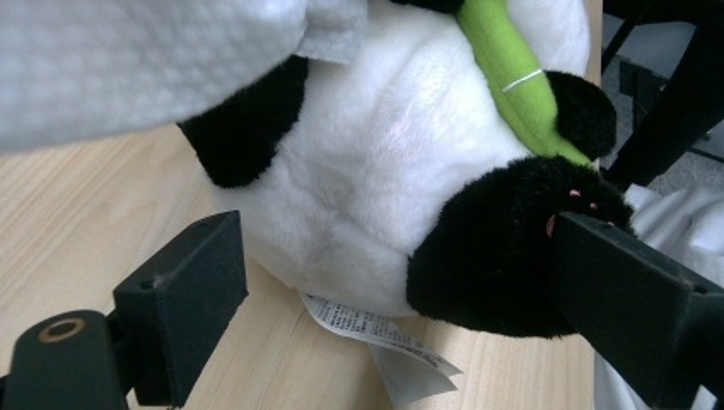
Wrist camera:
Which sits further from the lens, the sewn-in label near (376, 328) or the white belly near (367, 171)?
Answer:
The sewn-in label
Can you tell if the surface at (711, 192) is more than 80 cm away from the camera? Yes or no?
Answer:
No
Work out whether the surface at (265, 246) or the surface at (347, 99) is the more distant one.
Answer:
The surface at (265, 246)
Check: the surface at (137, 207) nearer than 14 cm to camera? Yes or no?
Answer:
No
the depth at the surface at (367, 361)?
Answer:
Approx. 16.6 cm
